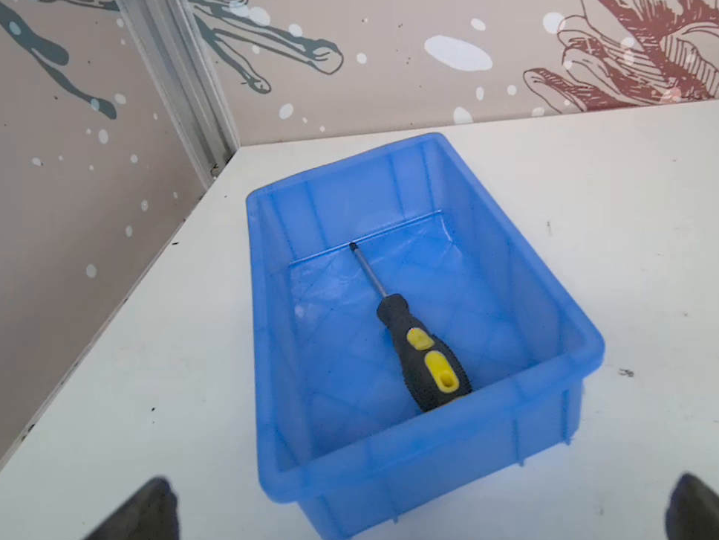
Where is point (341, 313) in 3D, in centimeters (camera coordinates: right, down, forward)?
(-0.9, 2.3, 31.2)

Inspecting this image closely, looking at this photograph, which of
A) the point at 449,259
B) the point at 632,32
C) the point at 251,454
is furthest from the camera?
the point at 632,32

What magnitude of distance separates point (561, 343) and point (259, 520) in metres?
0.152

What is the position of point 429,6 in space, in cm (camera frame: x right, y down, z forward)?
(6.5, -22.6, 43.2)

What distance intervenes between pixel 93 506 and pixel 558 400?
224 millimetres

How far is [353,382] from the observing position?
10.75 inches

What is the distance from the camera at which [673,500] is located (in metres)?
0.092

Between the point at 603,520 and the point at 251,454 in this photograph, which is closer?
the point at 603,520

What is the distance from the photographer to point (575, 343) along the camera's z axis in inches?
7.76

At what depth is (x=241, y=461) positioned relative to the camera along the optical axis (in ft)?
0.869

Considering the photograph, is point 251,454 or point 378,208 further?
point 378,208

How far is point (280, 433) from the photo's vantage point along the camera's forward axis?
20.1 centimetres

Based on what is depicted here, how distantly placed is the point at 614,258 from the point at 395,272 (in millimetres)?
136

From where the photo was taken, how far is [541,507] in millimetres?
209

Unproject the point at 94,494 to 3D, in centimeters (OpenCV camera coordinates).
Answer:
(-12.7, 10.0, 27.4)

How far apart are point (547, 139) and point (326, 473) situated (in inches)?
12.69

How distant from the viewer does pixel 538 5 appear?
0.410 metres

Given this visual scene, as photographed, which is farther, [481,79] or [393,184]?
[481,79]

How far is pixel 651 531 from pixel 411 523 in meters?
0.094

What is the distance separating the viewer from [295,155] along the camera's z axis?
0.482 meters

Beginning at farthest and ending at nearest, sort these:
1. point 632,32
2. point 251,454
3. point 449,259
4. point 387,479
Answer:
point 632,32, point 449,259, point 251,454, point 387,479

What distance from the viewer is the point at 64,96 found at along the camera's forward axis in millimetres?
409

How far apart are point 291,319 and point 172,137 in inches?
12.07
